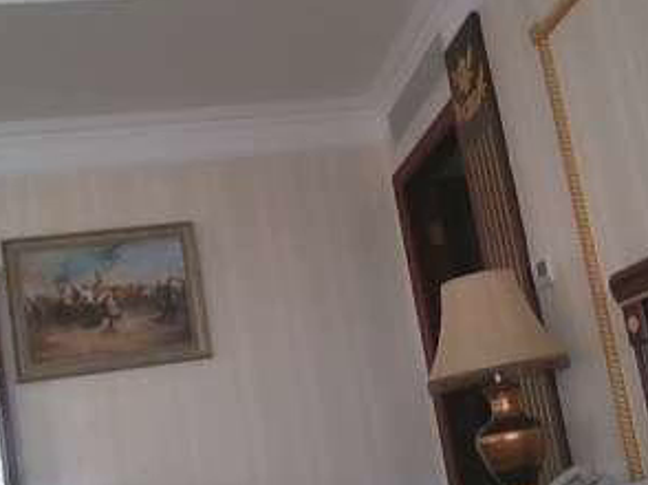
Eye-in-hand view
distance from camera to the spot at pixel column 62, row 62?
It's roughly 336 centimeters from the lens.

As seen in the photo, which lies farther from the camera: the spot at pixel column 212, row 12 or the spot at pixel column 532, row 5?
The spot at pixel column 212, row 12 sits farther back.

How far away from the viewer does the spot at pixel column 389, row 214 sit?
Depth: 402 centimeters.

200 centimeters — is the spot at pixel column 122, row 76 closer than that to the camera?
No.

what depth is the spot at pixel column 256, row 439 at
The depth is 359 centimeters.

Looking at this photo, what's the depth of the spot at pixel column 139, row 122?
It's roughly 389 centimeters from the lens.

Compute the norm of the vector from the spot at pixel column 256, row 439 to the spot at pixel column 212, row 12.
Around 170 centimeters.

